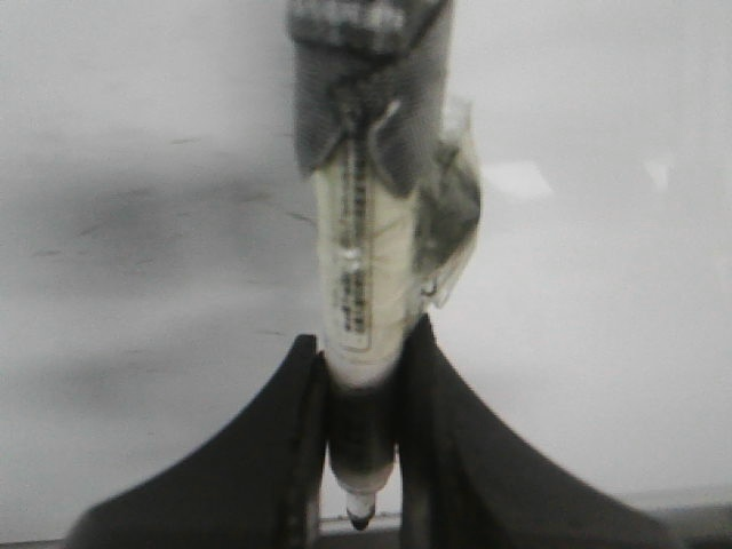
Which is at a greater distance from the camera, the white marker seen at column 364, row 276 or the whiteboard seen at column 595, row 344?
My answer is the whiteboard.
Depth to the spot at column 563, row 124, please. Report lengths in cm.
Its depth is about 14.0 cm.
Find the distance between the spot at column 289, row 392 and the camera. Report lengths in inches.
Close to 3.7 in.
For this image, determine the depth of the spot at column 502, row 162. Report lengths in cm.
It's roughly 14.8 cm from the lens.
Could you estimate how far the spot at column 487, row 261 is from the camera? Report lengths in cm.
Depth: 17.4 cm.
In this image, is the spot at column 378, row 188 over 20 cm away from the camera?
nope
